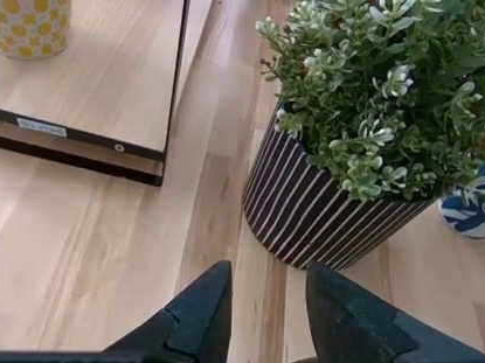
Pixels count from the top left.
- What is the separation between the fingertips and the spiky plant @ x=376, y=139 (cm)? A rough figure will do. Return JSON.
- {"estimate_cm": 11}
